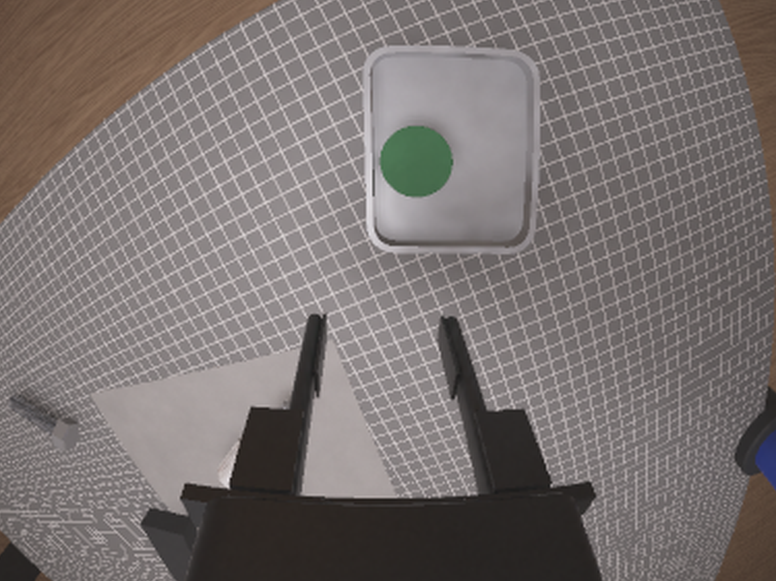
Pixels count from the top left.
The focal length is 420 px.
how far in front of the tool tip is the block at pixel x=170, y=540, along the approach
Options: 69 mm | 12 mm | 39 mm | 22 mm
39 mm
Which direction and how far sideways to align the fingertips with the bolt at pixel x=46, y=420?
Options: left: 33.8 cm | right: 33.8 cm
left: 33.8 cm
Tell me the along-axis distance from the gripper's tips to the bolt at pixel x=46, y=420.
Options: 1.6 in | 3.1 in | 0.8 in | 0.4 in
3.1 in
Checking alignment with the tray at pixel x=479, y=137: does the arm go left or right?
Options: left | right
right
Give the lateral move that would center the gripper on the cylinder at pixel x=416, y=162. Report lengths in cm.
Right: 2.0 cm.
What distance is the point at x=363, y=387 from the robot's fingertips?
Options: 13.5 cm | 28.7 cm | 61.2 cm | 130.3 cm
13.5 cm
